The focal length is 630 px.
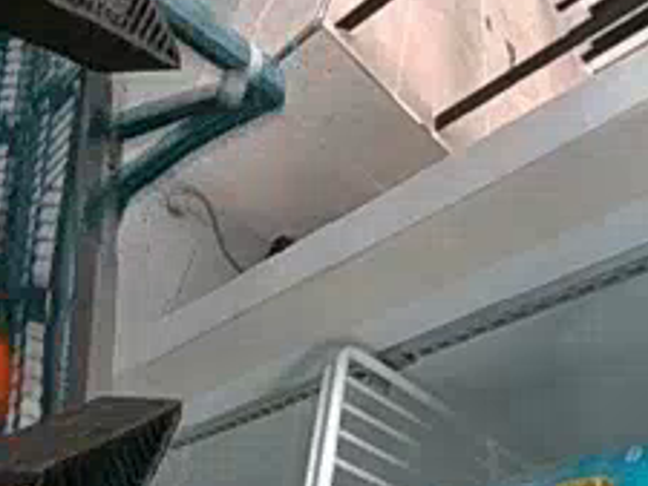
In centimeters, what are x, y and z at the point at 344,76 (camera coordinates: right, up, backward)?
(4.0, 30.9, -115.2)

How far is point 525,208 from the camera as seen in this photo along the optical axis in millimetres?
297

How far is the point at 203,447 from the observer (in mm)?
553

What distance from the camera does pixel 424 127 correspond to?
121.4cm

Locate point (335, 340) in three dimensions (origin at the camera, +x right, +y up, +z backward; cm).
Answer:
(0.9, -6.2, -40.3)

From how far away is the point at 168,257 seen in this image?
1.355 m

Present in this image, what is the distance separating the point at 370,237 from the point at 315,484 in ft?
0.440

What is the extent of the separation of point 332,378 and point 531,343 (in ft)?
0.409

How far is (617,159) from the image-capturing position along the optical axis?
0.875 ft

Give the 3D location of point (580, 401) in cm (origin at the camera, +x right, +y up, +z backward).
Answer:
(18.1, -11.2, -42.4)

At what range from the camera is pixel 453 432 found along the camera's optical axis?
456 mm

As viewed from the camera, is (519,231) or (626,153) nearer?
(626,153)

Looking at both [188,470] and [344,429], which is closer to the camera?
[344,429]

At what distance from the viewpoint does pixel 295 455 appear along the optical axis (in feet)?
1.782

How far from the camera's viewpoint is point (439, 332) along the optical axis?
1.254 feet

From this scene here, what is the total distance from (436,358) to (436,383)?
33mm

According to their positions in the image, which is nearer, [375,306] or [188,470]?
[375,306]

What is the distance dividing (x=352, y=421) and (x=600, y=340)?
0.530 ft

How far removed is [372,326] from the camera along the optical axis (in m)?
0.386

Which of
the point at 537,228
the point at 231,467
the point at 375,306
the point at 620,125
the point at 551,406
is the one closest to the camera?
the point at 620,125

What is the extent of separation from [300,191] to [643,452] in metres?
1.157

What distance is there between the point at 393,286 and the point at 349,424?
0.099 meters

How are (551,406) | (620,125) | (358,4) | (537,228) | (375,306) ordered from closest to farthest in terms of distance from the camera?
(620,125), (537,228), (375,306), (551,406), (358,4)
